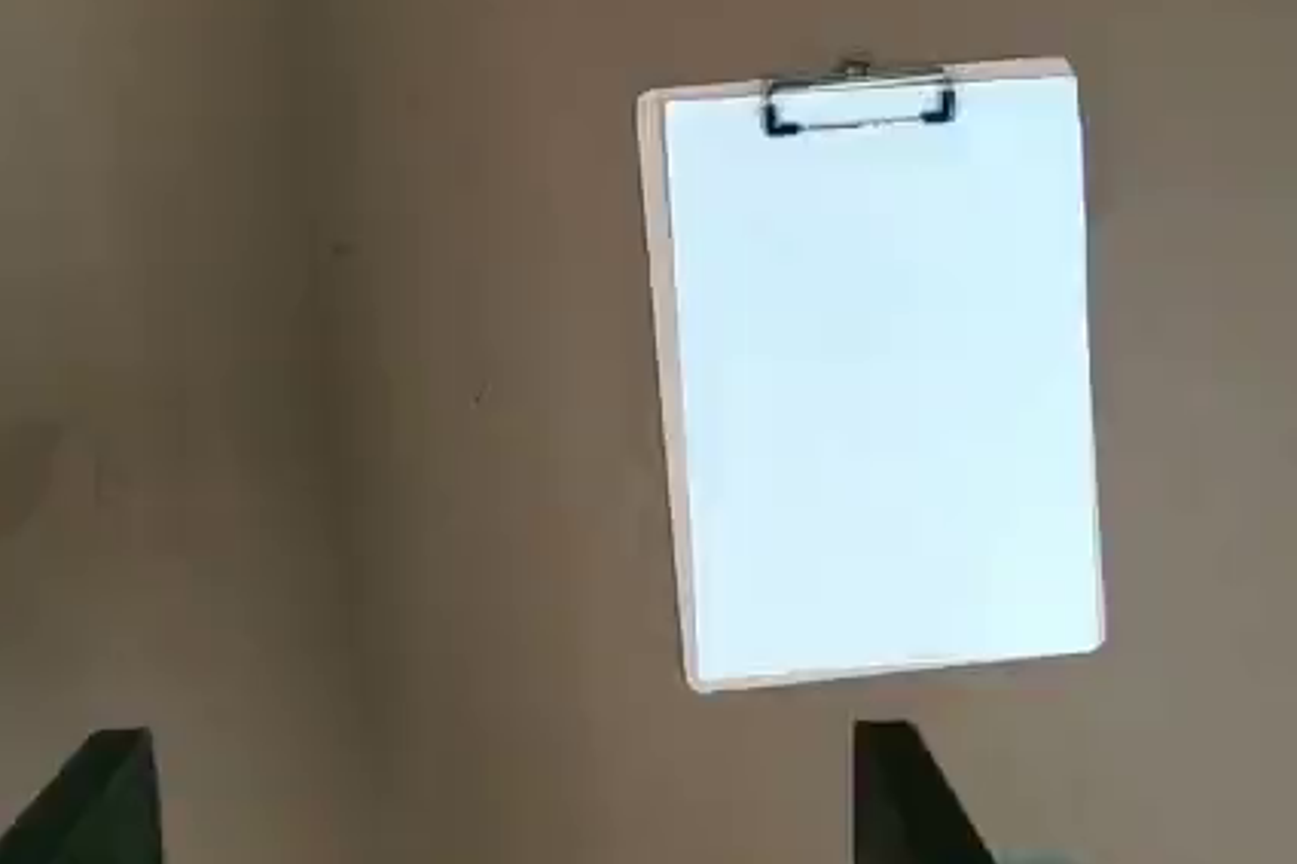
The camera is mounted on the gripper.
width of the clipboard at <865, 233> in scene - 0.221m
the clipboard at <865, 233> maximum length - 0.315m
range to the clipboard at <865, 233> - 0.596m
